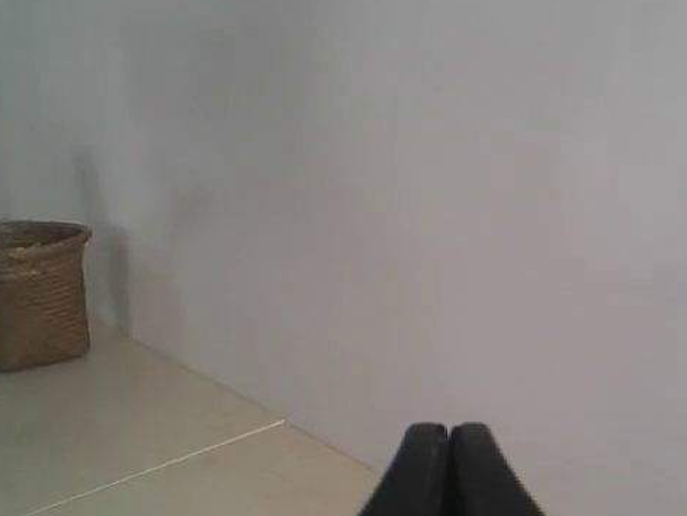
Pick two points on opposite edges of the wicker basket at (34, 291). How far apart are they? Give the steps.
True size ≈ 22.7 cm
Edges: (35, 221), (35, 367)
Size in the image = 367 - 221 = 146 px
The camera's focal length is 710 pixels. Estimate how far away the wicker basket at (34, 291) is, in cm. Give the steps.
Depth = focal length × true size / size in the image = 710 × 22.7 / 146 = 110.4 cm
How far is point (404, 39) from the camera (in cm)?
64.7
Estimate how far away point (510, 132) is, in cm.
59.5
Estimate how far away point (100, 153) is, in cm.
106.4
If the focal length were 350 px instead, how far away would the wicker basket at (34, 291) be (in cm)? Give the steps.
Depth = focal length × true size / size in the image = 350 × 22.7 / 146 = 54.4 cm
